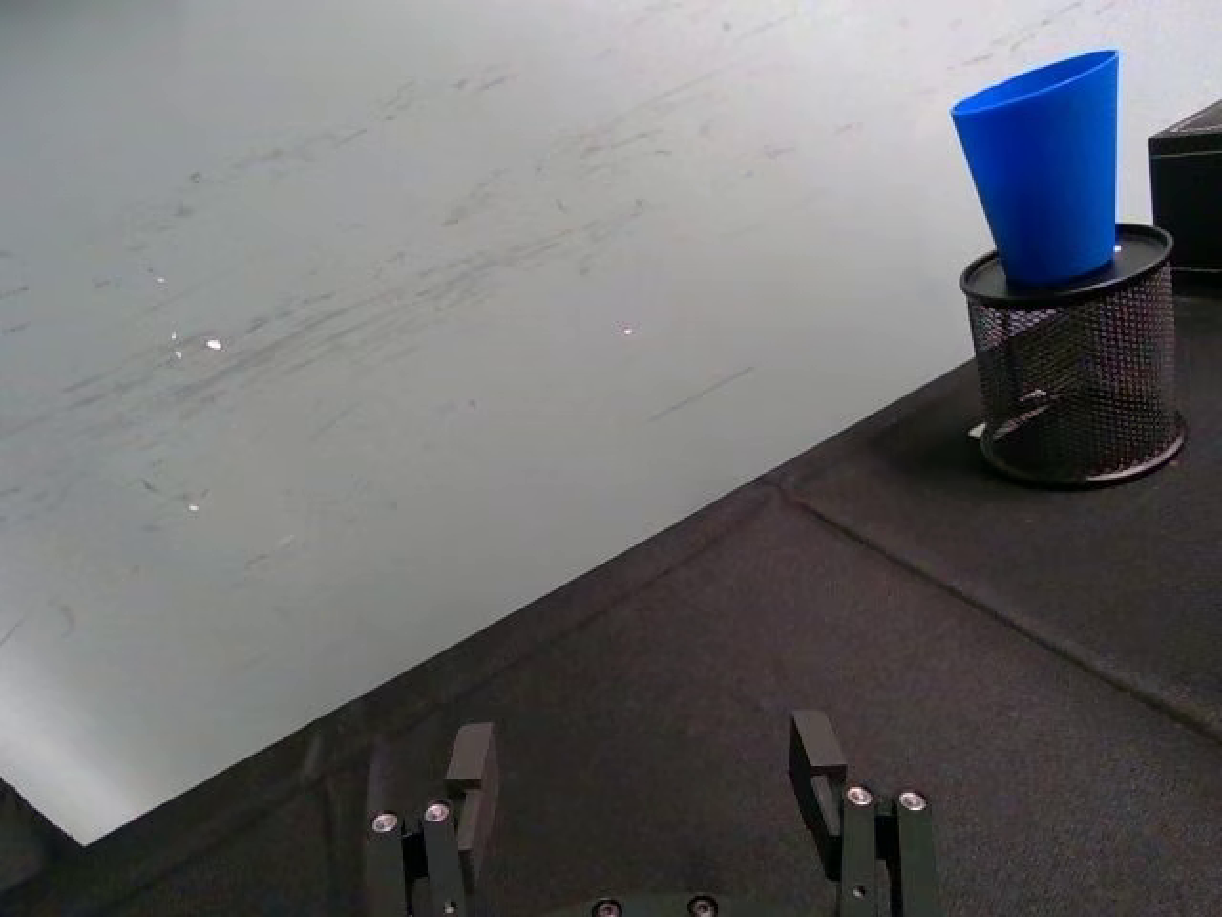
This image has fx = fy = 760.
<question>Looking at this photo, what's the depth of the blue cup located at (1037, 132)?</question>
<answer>29.8 cm</answer>
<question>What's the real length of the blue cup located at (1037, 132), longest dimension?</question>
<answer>9.5 cm</answer>
